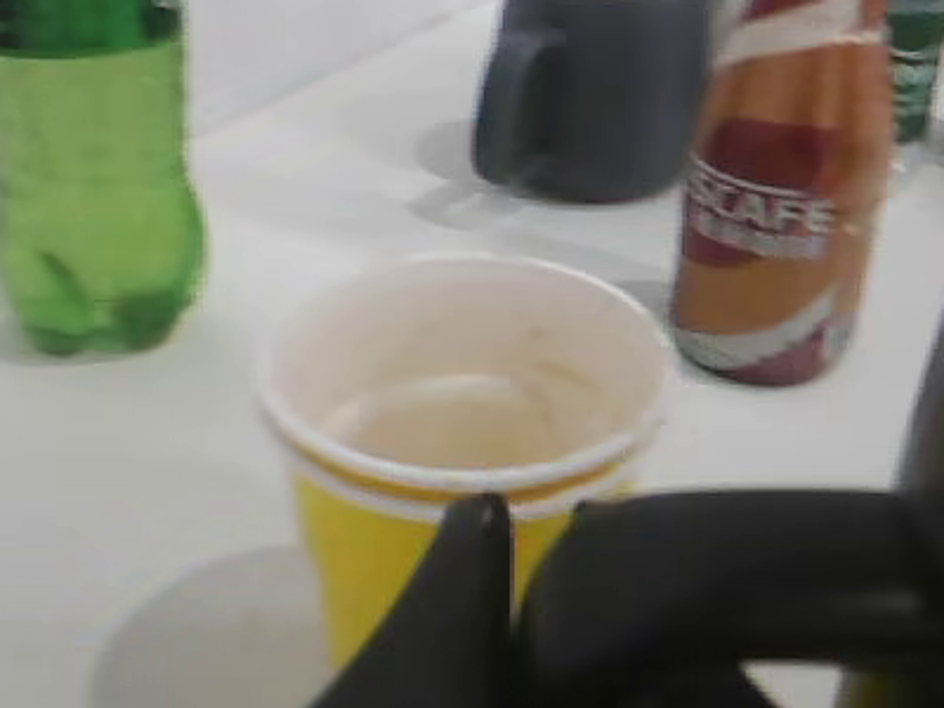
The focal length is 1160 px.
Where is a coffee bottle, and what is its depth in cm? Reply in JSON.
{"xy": [787, 149], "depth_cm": 30.9}
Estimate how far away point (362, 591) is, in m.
0.195
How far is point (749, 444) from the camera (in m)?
0.317
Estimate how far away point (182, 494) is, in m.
0.290
